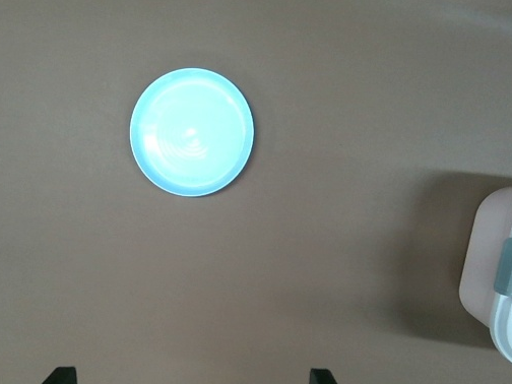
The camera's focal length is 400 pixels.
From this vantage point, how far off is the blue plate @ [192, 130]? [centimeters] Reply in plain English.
The blue plate @ [192, 130] sits 59.3 cm from the camera.
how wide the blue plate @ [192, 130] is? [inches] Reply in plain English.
For the blue plate @ [192, 130], the width is 7.3 in.
